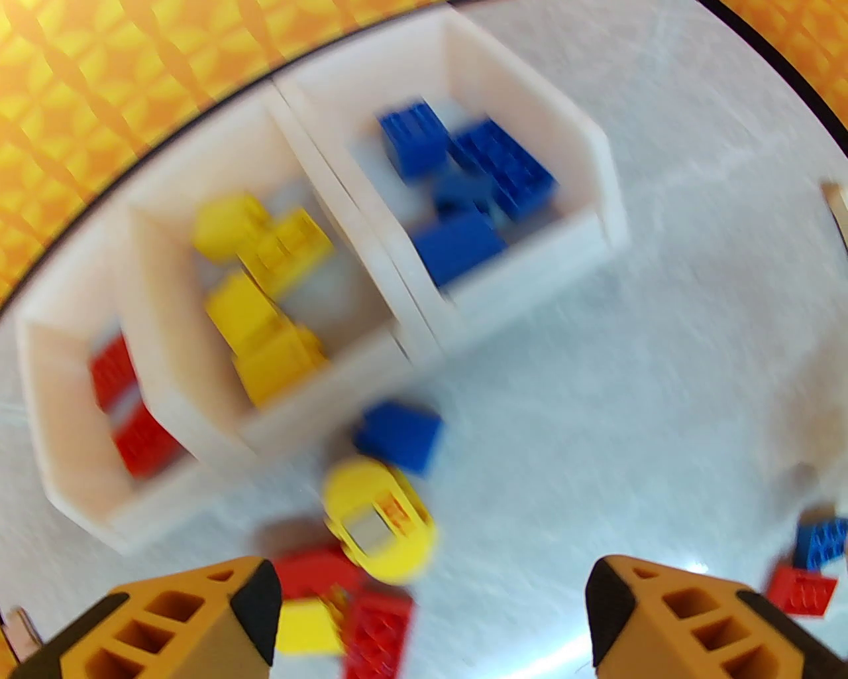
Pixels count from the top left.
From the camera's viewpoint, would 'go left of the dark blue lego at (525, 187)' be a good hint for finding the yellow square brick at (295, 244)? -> yes
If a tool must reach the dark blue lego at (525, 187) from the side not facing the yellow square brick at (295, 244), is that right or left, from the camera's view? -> right
